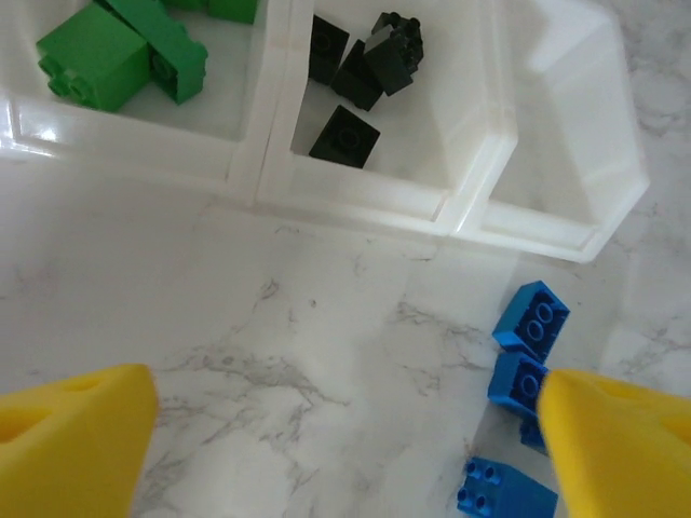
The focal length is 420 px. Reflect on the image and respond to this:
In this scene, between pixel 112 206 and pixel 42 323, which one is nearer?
pixel 42 323

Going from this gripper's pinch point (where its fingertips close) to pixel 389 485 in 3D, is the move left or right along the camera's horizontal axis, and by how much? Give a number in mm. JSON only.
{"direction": "right", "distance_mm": 24}

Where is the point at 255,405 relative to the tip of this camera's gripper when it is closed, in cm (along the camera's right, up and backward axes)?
(-4.8, -4.8, -12.6)

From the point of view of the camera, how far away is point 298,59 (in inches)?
7.60

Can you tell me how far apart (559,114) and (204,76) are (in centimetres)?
27.5

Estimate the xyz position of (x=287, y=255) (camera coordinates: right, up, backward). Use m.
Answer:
(-0.033, 0.001, -0.251)

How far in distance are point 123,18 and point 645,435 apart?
0.886 feet

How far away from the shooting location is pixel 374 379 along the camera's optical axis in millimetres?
249

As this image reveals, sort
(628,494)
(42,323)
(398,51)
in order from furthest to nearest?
(398,51), (42,323), (628,494)

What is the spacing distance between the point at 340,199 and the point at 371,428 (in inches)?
5.18

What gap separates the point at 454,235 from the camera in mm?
264

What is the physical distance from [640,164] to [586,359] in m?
0.144

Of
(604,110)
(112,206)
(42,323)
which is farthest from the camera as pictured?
(604,110)

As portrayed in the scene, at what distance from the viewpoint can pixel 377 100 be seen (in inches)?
11.11

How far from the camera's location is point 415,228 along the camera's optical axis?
25.5 cm

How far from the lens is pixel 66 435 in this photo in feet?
0.220

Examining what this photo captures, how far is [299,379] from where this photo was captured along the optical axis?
23.4 cm

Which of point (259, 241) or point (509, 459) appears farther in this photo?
point (509, 459)

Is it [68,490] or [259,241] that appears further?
[259,241]

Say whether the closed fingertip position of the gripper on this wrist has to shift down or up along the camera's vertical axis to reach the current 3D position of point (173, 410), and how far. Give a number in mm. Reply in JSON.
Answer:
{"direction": "down", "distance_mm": 46}

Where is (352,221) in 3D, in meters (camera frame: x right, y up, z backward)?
(0.005, 0.023, -0.273)

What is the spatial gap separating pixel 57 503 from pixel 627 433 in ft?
0.298

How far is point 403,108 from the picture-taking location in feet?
1.005

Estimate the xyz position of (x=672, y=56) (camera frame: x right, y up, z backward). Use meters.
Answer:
(0.383, 0.234, -0.489)

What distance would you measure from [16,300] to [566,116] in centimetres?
38.2

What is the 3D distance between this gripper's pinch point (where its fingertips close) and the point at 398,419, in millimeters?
170

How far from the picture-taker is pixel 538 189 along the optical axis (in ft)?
1.121
